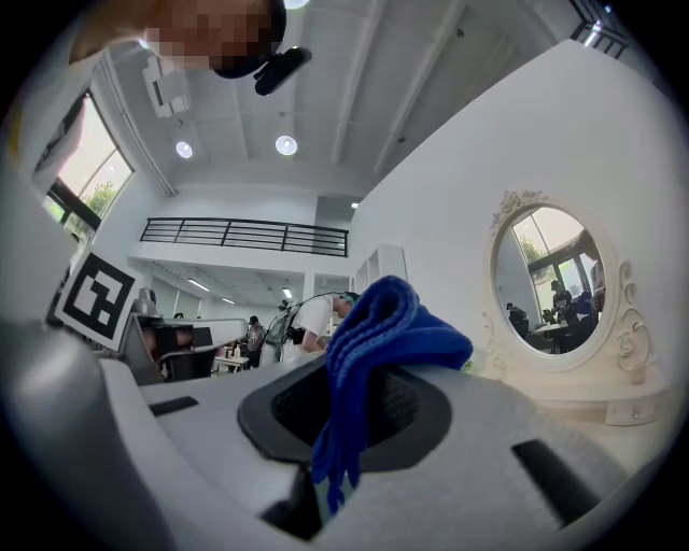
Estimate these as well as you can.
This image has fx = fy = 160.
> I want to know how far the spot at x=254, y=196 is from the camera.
4.14 m
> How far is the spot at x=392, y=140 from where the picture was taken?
3.77 m
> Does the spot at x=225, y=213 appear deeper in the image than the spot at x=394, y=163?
no
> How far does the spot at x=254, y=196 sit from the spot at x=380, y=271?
4.61 m
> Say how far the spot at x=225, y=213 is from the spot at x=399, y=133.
5.26 m
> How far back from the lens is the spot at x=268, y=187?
4.22 m
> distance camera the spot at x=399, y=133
3.57 m
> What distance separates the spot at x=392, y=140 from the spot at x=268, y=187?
3.81 m
